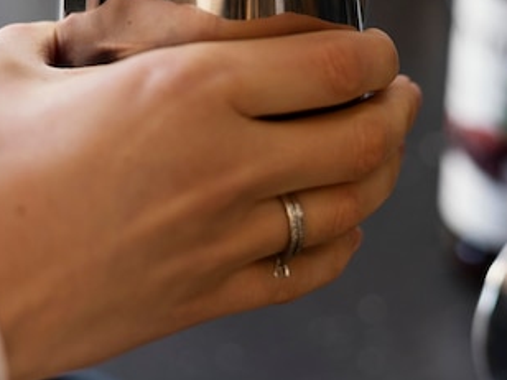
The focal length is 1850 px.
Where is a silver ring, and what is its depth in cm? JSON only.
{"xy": [293, 236], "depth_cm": 48.2}
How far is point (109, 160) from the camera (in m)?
0.448
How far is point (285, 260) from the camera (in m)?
0.492
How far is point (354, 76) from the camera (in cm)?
47.5
